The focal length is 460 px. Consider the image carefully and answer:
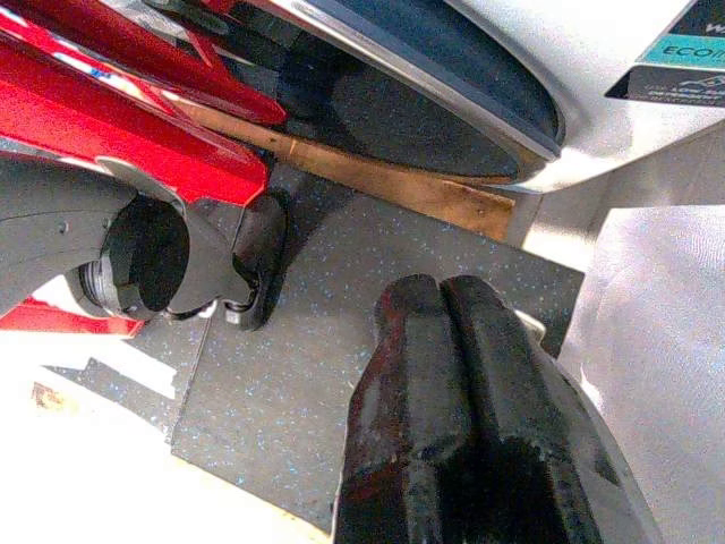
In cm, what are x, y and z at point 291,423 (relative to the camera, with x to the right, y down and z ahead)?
(-10.9, 23.5, 68.0)

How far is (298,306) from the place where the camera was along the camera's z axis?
0.669 metres

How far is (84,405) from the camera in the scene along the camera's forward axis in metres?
0.760

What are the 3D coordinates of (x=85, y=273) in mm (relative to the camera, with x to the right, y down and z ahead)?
(-165, 5, 268)

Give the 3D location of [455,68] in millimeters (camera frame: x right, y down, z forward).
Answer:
(33, -70, 163)

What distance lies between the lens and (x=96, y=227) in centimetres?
25.4

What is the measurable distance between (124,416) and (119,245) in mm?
593

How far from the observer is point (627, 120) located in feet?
0.751

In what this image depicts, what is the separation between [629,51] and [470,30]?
5.9 centimetres

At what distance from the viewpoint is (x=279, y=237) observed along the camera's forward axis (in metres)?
0.663

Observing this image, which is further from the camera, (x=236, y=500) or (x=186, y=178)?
(x=236, y=500)

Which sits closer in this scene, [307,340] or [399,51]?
[399,51]

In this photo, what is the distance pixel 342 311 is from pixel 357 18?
544 mm

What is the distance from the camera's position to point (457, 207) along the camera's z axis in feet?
2.174

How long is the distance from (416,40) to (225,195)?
1.647 feet

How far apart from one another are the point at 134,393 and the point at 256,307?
0.269 meters

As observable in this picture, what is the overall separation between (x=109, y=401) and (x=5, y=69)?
0.597m

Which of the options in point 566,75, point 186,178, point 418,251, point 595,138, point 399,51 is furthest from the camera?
point 418,251

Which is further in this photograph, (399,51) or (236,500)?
(236,500)

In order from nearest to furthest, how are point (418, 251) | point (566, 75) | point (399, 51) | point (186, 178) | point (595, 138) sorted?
point (399, 51), point (566, 75), point (595, 138), point (186, 178), point (418, 251)

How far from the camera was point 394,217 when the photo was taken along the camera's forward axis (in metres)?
0.645

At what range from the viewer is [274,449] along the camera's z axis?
0.688 m

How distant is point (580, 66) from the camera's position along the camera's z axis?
18.2 cm
